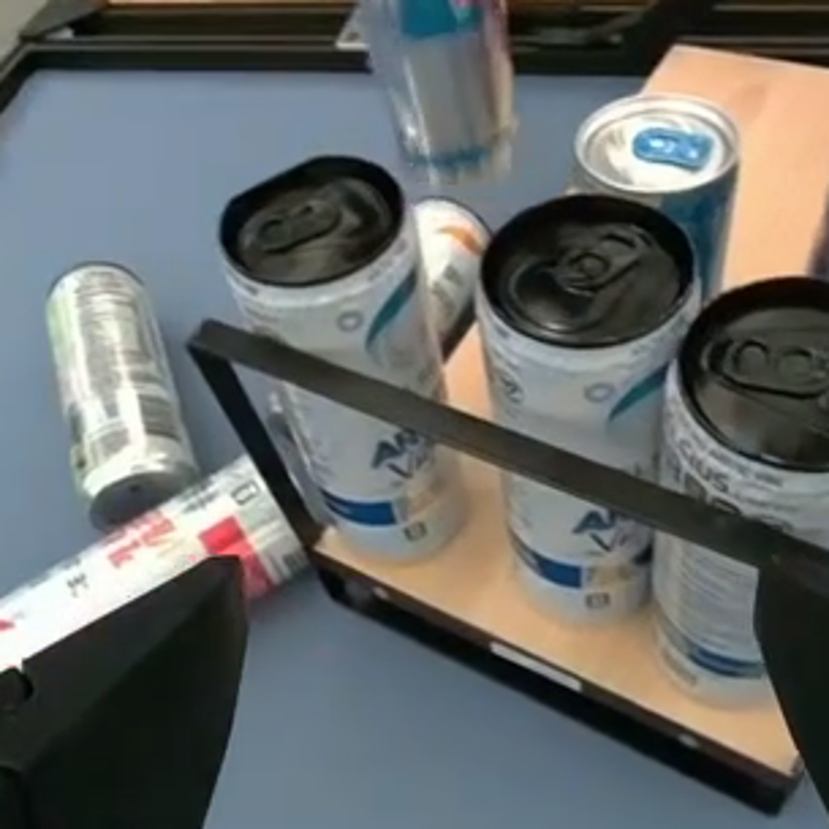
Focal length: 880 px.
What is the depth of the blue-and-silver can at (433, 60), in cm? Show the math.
Real span ≈ 4.8 cm
Edge pixels: (374, 68), (509, 51)
Span in pixels = √((509 - 374)² + (68 - 51)²) = 136 px
Depth = focal length × real span / span in pixels = 880 × 4.8 / 136 = 31.1 cm
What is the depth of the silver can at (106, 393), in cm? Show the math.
Real span ≈ 5.4 cm
Edge pixels: (63, 405), (170, 376)
Span in pixels = √((170 - 63)² + (405 - 376)²) = 111 px
Depth = focal length × real span / span in pixels = 880 × 5.4 / 111 = 42.8 cm
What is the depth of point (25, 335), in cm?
55.0
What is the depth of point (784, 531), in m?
0.204
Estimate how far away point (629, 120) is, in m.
0.292
